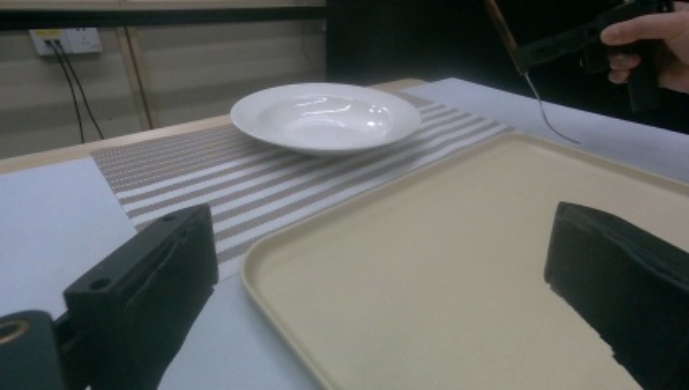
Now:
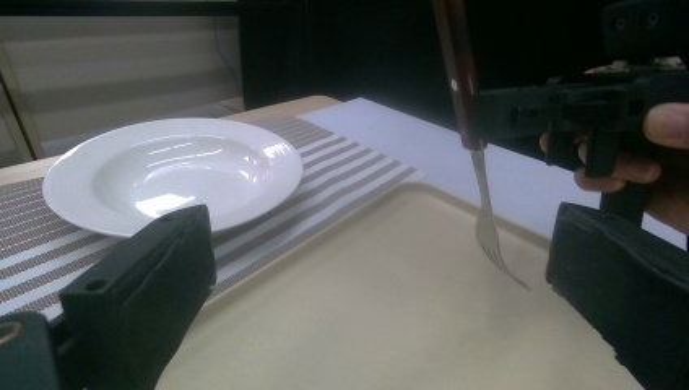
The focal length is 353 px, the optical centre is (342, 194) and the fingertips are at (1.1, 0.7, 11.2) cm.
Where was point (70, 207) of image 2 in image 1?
[254, 129]
